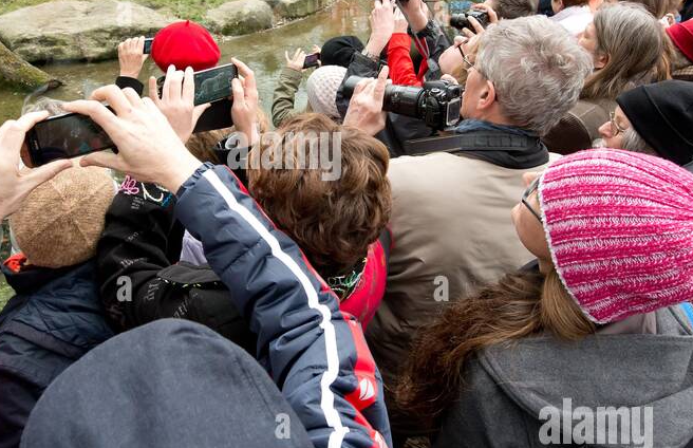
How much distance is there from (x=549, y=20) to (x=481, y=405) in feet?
4.97

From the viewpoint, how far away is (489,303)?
1.40m

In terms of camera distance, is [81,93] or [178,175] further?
[81,93]

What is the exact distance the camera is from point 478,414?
1285 mm

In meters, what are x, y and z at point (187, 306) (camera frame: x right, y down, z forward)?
(-0.34, 0.18, 1.35)

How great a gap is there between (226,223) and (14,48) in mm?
2928

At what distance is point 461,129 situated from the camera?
217cm

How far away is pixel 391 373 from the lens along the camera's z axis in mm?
2103

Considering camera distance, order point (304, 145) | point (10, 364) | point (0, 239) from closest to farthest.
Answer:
point (10, 364) < point (304, 145) < point (0, 239)

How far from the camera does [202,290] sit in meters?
1.38

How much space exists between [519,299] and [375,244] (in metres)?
0.49

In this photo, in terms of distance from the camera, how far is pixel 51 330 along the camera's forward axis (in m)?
1.37

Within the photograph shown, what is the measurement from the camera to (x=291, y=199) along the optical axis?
1.50 meters

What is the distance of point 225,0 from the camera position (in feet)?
14.1

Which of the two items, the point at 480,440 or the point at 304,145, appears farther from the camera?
the point at 304,145

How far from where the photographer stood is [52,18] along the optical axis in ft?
11.6

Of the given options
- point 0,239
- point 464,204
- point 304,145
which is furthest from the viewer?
point 0,239

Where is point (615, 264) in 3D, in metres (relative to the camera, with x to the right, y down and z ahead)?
(0.49, 0.07, 1.23)

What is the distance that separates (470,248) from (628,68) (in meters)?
1.72

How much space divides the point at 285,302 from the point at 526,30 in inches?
57.2

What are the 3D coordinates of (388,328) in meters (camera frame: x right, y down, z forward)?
(0.12, 0.32, 2.03)

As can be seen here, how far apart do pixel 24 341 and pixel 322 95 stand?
1.98m
